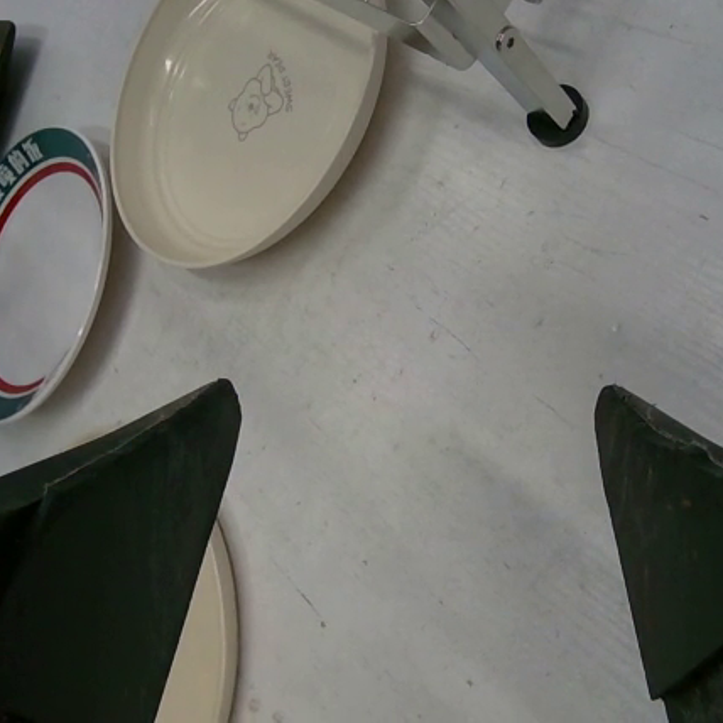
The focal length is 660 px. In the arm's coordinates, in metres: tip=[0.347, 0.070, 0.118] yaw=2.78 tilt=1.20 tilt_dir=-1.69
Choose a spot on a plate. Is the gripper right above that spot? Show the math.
Plate: at (34, 245)
Where the gripper would land: (578, 435)
Offset right in the picture ≈ -0.397 m
Offset up in the picture ≈ 0.147 m
Picture right, in the arm's axes = (cos(yaw), sin(yaw)) = (cos(2.78), sin(2.78)) = (-0.935, 0.354)
Picture up, in the arm's axes = (-sin(yaw), cos(yaw)) = (-0.354, -0.935)
Move = offset right * picture right + offset up * picture up = -0.397 * (-0.935, 0.354) + 0.147 * (-0.354, -0.935) = (0.319, -0.278) m
New position = tip + move = (0.347, 0.070) + (0.319, -0.278) = (0.666, -0.208) m
Length of the move = sqrt(0.319^2 + (-0.278)^2) = 0.423 m
Lined up (within 0.02 m)? 0.423 >= 0.02, so no
